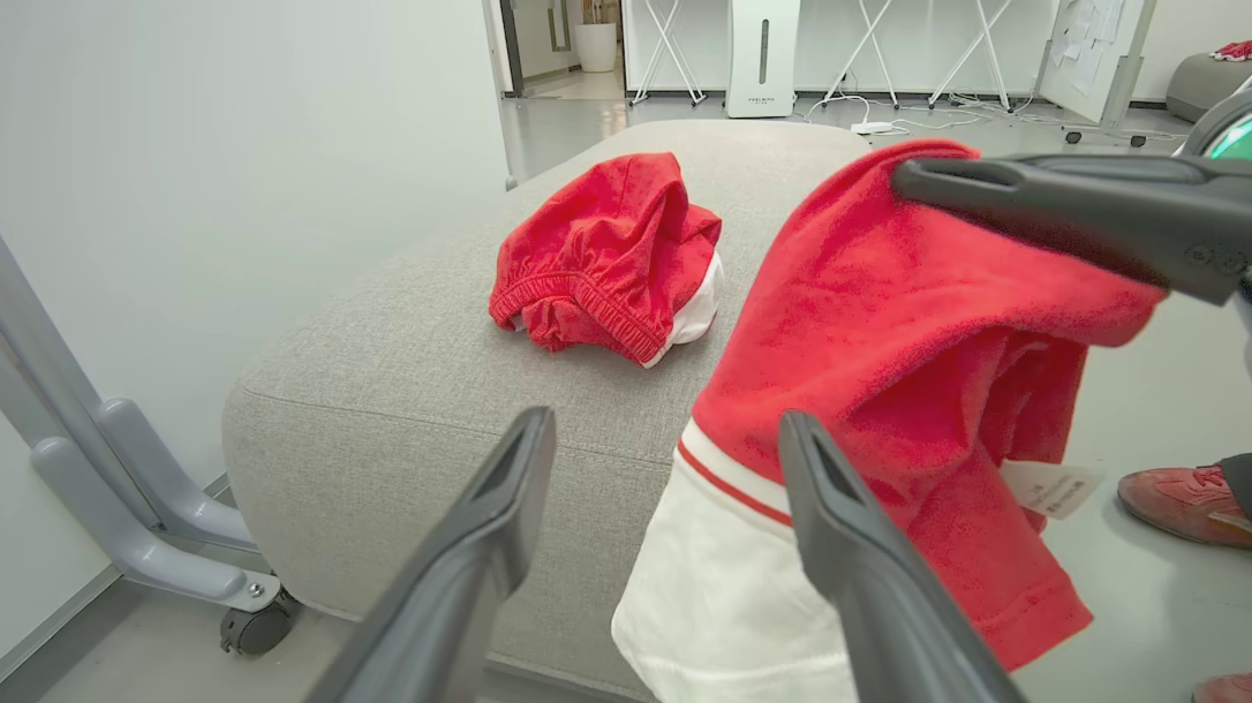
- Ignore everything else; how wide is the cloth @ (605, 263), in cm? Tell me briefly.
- The estimated width of the cloth @ (605, 263) is 14.4cm.
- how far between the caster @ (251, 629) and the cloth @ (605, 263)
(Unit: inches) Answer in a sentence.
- The segment joining the caster @ (251, 629) and the cloth @ (605, 263) has a length of 21.6in.
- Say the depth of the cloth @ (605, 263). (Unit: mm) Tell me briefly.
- The distance between the lens and the cloth @ (605, 263) is 345mm.
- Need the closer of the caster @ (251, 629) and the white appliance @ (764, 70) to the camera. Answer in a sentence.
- Weighing the caster @ (251, 629) against the white appliance @ (764, 70) for camera distance, the nearer is the caster.
